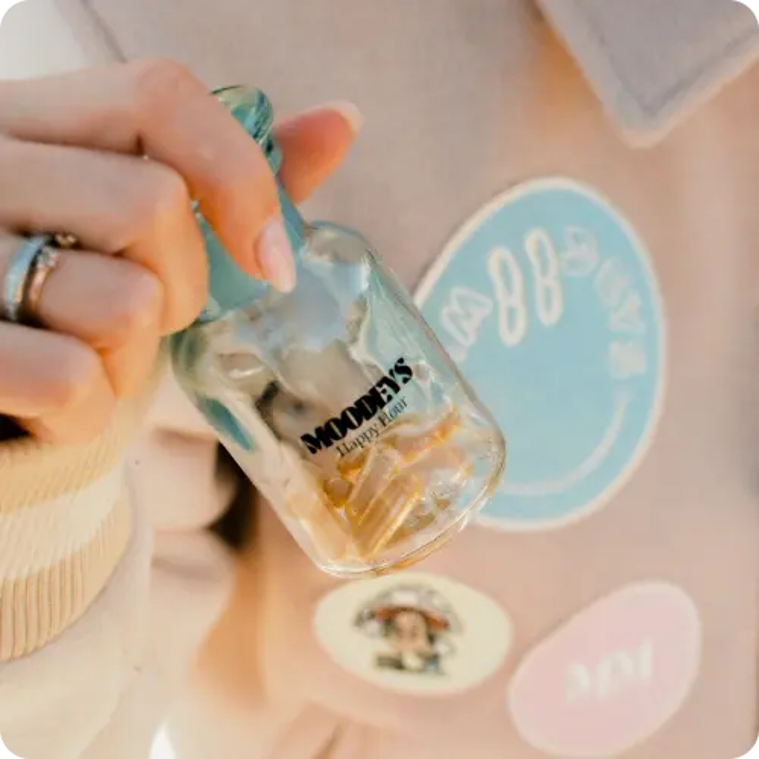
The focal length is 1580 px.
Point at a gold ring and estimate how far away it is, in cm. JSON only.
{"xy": [38, 281], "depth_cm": 27.7}
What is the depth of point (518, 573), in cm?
41.2
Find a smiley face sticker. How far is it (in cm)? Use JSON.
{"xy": [553, 343], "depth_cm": 39.6}
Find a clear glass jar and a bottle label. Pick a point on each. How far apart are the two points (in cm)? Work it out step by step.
Clear glass jar: pixel (340, 398), depth ≈ 31.6 cm
Bottle label: pixel (363, 415), depth ≈ 31.3 cm
Offset in the image plane ≈ 0.6 cm
Depth offset = 31.6 − 31.3 = 0.3 cm
Straight-line distance = √(offset in the image plane² + depth offset²) = √(0.6² + 0.3²) = 0.7 cm
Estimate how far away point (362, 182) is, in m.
0.376
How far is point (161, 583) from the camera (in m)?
0.419
